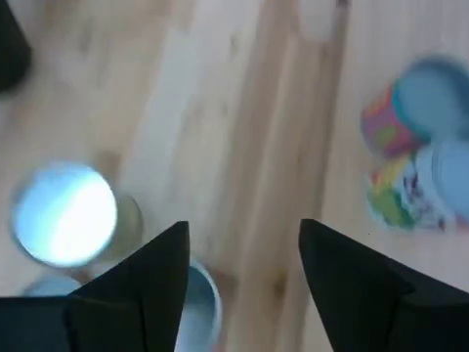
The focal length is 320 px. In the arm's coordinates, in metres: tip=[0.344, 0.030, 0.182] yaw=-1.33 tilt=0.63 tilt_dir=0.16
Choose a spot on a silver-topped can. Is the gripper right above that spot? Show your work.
Silver-topped can: at (63, 212)
Going straight down, the gripper lands at: (215, 257)
Error right in the picture ≈ -0.101 m
Error up in the picture ≈ 0.024 m
Picture right, in the arm's axes = (cos(yaw), sin(yaw)) = (cos(-1.33), sin(-1.33)) = (0.238, -0.971)
Picture up, in the arm's axes = (-sin(yaw), cos(yaw)) = (0.971, 0.238)
Move = error right · picture right + error up · picture up = -0.101 · (0.238, -0.971) + 0.024 · (0.971, 0.238) = (-0.001, 0.104) m
New position = tip + move = (0.344, 0.030) + (-0.001, 0.104) = (0.343, 0.134) m
Length of the move = √((-0.001)² + 0.104²) = 0.104 m
Lined up (within 0.02 m)? 0.104 ≥ 0.02, so no
